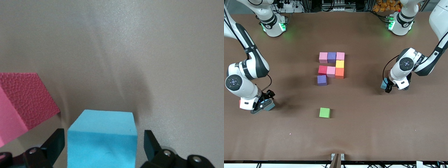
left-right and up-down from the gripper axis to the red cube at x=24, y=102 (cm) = left by 7, up by 5
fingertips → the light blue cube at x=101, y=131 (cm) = 5
